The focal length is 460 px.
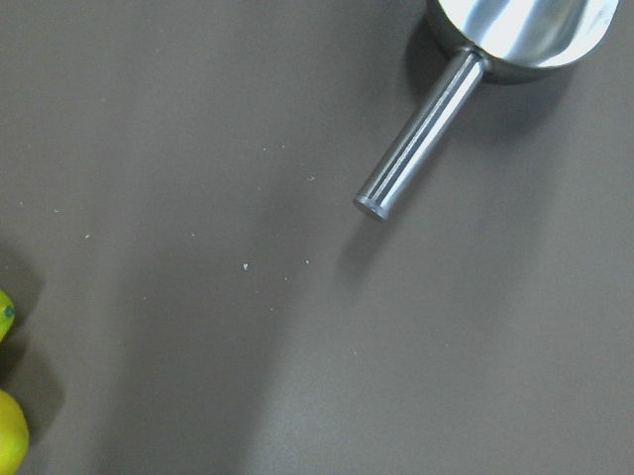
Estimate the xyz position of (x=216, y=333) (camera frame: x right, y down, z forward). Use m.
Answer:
(-0.061, 0.059, 0.274)

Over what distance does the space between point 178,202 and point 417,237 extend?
0.144 metres

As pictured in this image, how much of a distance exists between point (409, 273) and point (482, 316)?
4.9cm

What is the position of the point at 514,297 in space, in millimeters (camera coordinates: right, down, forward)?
(115, 36, 268)

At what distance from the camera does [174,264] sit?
0.902 ft

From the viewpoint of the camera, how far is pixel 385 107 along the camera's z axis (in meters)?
0.270

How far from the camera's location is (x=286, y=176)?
272mm

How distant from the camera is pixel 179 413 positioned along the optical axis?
275 mm

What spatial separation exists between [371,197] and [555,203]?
0.124 metres

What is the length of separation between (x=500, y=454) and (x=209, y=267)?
0.670ft

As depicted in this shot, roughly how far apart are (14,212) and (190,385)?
0.150m

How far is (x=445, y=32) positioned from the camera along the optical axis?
9.01 inches

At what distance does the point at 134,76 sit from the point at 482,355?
266 mm

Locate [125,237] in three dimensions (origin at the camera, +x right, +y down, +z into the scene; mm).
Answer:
(-116, 1, 276)

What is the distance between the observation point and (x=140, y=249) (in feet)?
0.904

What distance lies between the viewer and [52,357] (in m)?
0.278

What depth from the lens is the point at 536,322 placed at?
0.267m

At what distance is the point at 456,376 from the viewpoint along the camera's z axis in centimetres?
26.9
